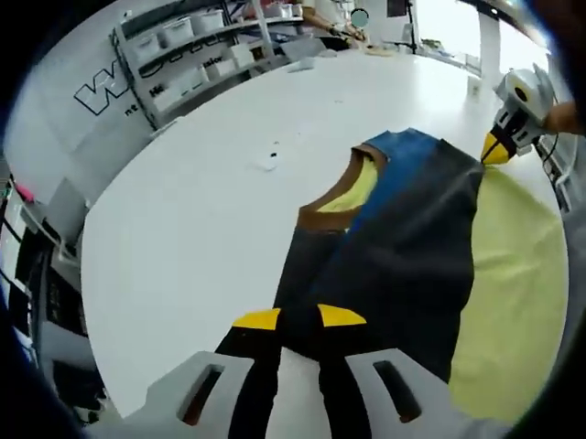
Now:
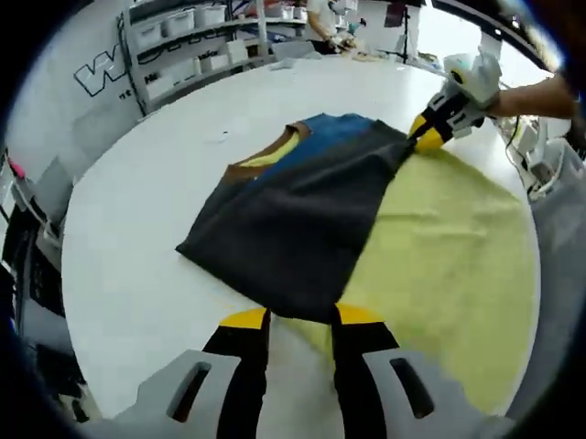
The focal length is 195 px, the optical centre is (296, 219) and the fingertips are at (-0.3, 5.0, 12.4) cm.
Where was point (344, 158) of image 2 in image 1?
[432, 194]
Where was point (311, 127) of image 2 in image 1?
[385, 152]
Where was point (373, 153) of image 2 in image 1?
[456, 186]
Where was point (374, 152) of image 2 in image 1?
[456, 184]
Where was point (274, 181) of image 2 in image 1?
[371, 235]
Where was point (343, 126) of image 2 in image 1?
[413, 148]
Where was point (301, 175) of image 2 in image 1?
[399, 223]
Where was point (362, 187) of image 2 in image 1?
[456, 232]
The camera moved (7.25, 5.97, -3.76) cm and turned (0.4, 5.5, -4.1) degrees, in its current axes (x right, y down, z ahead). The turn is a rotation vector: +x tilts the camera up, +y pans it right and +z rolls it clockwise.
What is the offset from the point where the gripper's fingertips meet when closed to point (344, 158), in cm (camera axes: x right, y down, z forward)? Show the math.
In image 1: (432, 194)
Lens distortion: too large to triangulate
Estimated depth ≈ 22.4 cm
Right of the camera ≈ 5.8 cm
Down from the camera ≈ -7.4 cm
Offset = (right, down, depth) - fingertips = (5.8, -7.4, 22.4) - (-0.3, 5.0, 12.4) = (6.1, -12.4, 10.0) cm
Would closing now pinch that exact spot? no
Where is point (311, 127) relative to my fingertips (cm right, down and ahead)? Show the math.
In image 1: (385, 152)
Lens distortion: too large to triangulate
Estimated depth ≈ 26.7 cm
Right of the camera ≈ 2.2 cm
Down from the camera ≈ -13.7 cm
Offset = (right, down, depth) - fingertips = (2.2, -13.7, 26.7) - (-0.3, 5.0, 12.4) = (2.5, -18.7, 14.3) cm
Would closing now pinch that exact spot? no
